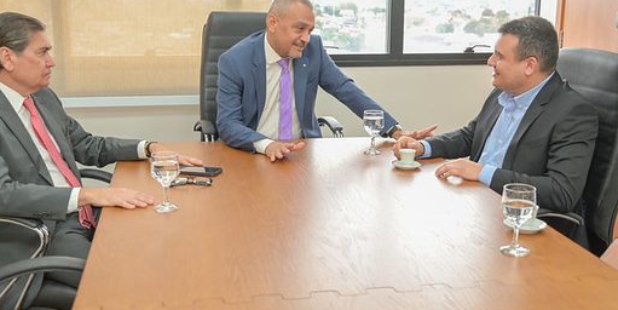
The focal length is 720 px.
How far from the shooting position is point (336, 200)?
204 centimetres

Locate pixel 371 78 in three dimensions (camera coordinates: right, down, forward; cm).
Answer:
(37, -45, 425)

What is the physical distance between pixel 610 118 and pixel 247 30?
1917 mm

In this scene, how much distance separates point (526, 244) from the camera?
1661 mm

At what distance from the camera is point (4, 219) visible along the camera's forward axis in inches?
82.8

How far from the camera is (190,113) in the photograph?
13.6 feet

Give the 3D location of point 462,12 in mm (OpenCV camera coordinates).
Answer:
(954, -884, 4430)

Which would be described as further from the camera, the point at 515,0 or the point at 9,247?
the point at 515,0

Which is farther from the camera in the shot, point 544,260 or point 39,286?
point 39,286

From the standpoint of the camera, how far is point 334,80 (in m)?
3.43

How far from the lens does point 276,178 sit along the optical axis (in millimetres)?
2299

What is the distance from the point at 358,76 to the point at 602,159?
84.0 inches

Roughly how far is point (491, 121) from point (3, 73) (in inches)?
65.0

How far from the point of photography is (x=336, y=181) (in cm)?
225

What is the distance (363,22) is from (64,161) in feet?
7.55

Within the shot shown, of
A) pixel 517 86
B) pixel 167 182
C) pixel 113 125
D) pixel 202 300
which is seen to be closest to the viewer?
pixel 202 300

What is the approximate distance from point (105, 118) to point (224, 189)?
2097mm

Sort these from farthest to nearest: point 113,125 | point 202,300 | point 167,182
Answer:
point 113,125, point 167,182, point 202,300

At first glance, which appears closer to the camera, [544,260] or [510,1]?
[544,260]

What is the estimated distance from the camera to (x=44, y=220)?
7.20ft

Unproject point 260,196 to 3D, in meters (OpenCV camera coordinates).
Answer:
(-0.14, 0.12, 2.08)

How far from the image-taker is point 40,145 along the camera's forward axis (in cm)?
244

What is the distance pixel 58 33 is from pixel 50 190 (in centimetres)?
205
